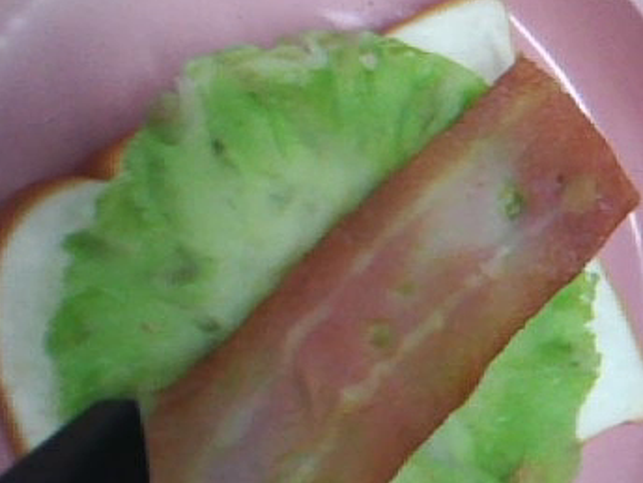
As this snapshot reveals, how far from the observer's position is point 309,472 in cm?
17.3

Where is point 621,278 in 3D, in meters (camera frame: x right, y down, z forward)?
(0.076, 0.009, 0.227)

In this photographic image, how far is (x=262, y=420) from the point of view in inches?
6.70

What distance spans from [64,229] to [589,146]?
0.356 feet

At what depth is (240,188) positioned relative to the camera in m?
0.177

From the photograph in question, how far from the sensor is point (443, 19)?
202 mm

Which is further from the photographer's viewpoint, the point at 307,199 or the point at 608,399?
the point at 608,399

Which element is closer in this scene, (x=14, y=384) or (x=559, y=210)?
(x=14, y=384)

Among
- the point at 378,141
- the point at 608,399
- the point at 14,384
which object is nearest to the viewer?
the point at 14,384

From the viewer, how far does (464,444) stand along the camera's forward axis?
19.2 cm

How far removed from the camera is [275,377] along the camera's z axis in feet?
0.562

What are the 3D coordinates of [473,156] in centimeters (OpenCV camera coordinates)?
(3.1, -1.8, 18.8)

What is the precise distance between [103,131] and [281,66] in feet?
0.130

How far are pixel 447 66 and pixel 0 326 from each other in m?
0.101

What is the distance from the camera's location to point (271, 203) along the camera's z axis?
0.588 feet

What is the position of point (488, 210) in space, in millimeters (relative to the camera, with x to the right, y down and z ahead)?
(34, -6, 187)

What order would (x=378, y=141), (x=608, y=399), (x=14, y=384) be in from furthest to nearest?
(x=608, y=399) → (x=378, y=141) → (x=14, y=384)

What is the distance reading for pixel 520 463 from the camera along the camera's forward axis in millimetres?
196

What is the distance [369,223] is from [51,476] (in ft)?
0.308

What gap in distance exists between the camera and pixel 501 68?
0.678 ft

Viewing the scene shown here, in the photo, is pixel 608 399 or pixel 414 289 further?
pixel 608 399

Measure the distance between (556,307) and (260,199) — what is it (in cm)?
7.1
